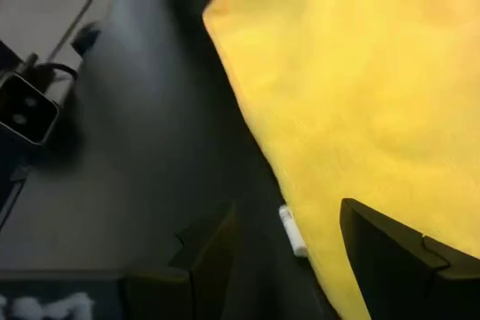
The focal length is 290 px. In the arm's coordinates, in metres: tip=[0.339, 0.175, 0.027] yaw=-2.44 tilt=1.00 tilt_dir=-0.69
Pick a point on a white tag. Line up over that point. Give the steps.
White tag: at (292, 228)
Where the gripper would land: (300, 237)
Error right in the picture ≈ -0.004 m
Error up in the picture ≈ 0.005 m
Picture right, in the arm's axes = (cos(yaw), sin(yaw)) = (cos(-2.44), sin(-2.44)) = (-0.764, -0.645)
Picture up, in the arm's axes = (-sin(yaw), cos(yaw)) = (0.645, -0.764)
Move = error right × picture right + error up × picture up = -0.004 × (-0.764, -0.645) + 0.005 × (0.645, -0.764) = (0.006, -0.001) m
Target = tip + move = (0.339, 0.175) + (0.006, -0.001) = (0.345, 0.174) m
Distance to move = √(0.006² + (-0.001)²) = 0.006 m
Already lined up (within 0.02 m)? 0.006 < 0.02, so yes
